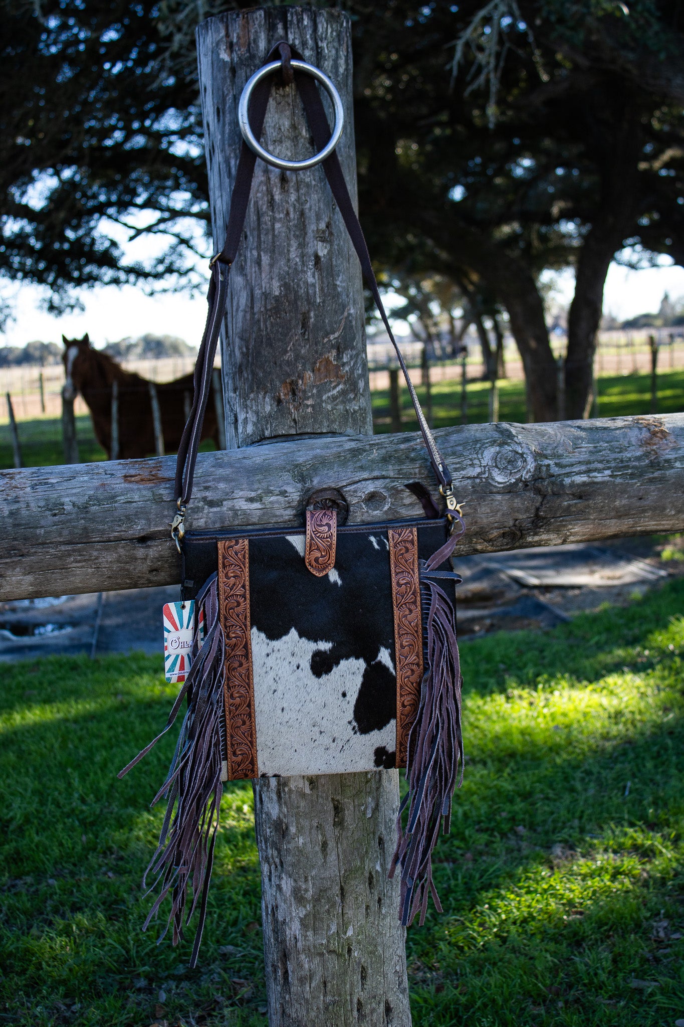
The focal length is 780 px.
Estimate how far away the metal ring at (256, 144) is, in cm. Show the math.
Edge pixels: (292, 59), (292, 169)
True size ≈ 20.7 cm
Size in the image = 169 - 59 = 110 px
Depth = focal length * true size / size in the image = 780 * 20.7 / 110 = 146.8 cm
